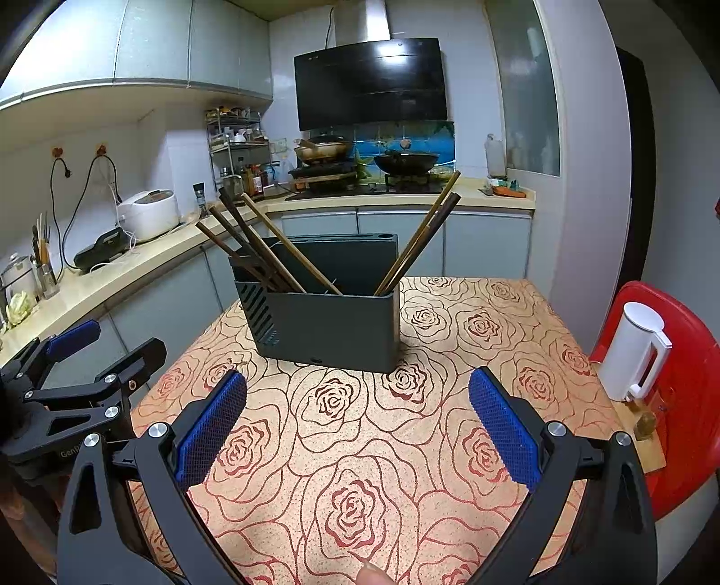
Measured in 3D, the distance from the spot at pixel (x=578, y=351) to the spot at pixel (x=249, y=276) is 495 mm.
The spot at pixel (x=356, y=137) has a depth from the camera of 1474 mm.
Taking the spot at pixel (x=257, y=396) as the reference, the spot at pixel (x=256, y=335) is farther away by 57 mm.
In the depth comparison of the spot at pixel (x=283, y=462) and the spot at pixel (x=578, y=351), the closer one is the spot at pixel (x=283, y=462).
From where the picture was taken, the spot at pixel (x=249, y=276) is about 341 mm away.
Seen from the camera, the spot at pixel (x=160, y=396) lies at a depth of 317 mm.
